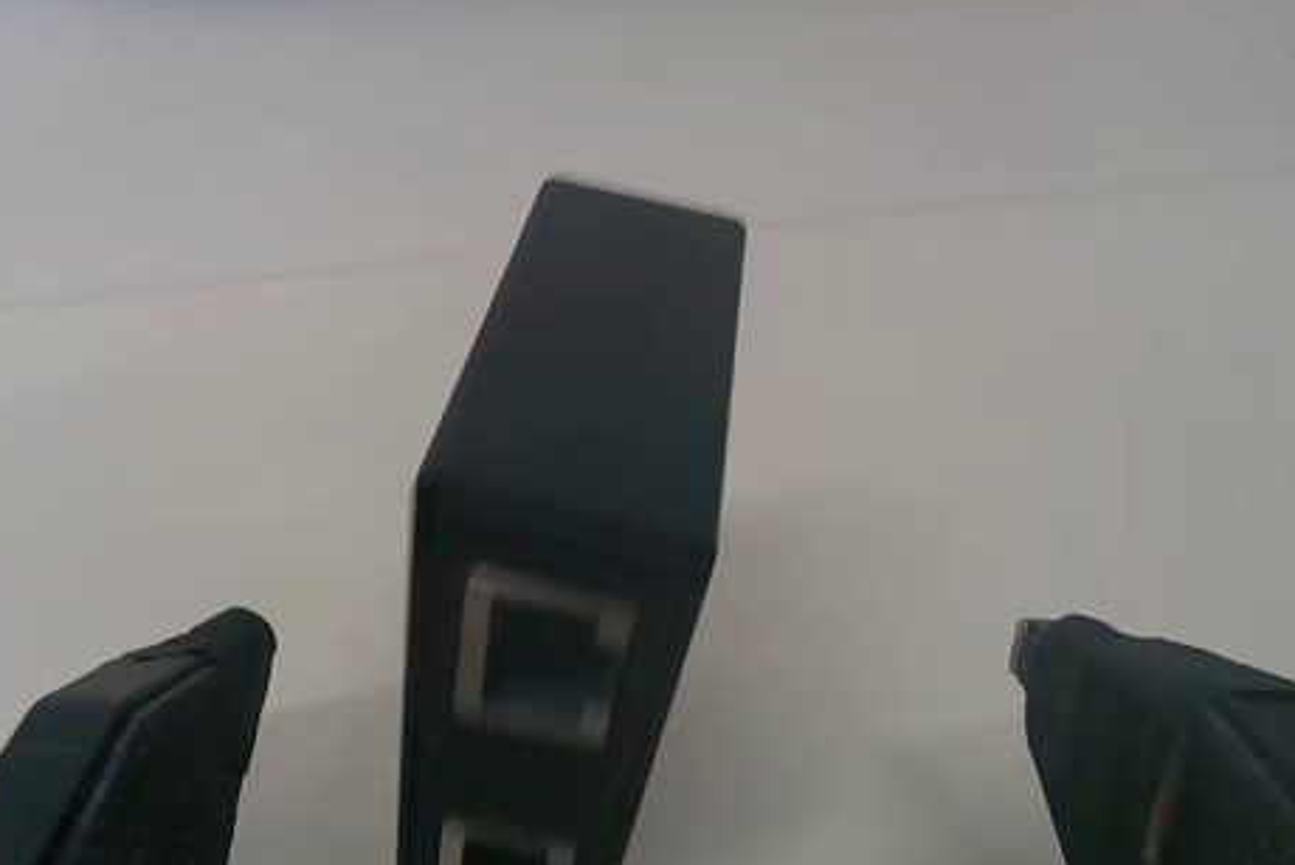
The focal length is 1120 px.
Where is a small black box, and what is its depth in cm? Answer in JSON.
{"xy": [578, 570], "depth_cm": 7.6}
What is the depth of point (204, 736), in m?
0.085
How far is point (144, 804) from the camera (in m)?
0.072
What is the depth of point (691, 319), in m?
0.096
